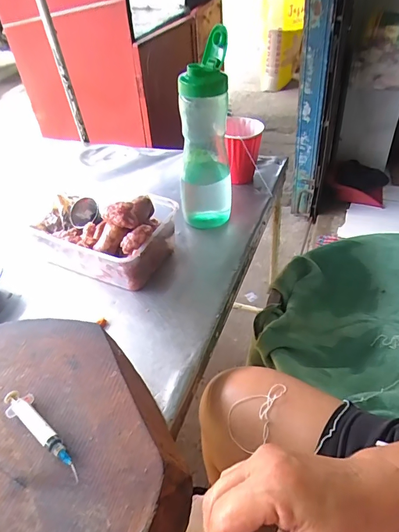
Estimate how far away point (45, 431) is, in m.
0.330
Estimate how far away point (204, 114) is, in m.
0.579
